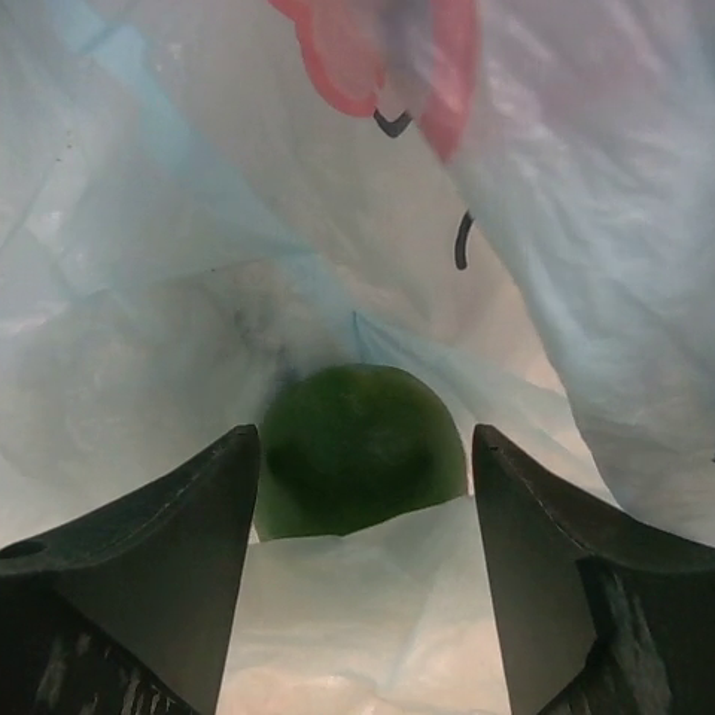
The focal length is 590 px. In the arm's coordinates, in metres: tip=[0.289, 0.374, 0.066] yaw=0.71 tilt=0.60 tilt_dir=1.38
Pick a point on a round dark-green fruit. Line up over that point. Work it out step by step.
Round dark-green fruit: at (361, 447)
Where the gripper would land: (339, 409)
Offset right in the image ≈ 0.002 m
Offset up in the image ≈ -0.007 m
Image right, in the arm's axes = (cos(yaw), sin(yaw)) = (cos(0.71), sin(0.71)) = (0.758, 0.652)
Image up, in the arm's axes = (-sin(yaw), cos(yaw)) = (-0.652, 0.758)
Move = offset right · image right + offset up · image up = 0.002 · (0.758, 0.652) + (-0.007) · (-0.652, 0.758) = (0.006, -0.004) m
New position = tip + move = (0.289, 0.374) + (0.006, -0.004) = (0.295, 0.370) m
Length of the move = √(0.006² + (-0.004)²) = 0.007 m
Lined up already (within 0.02 m)? 0.007 < 0.02, so yes
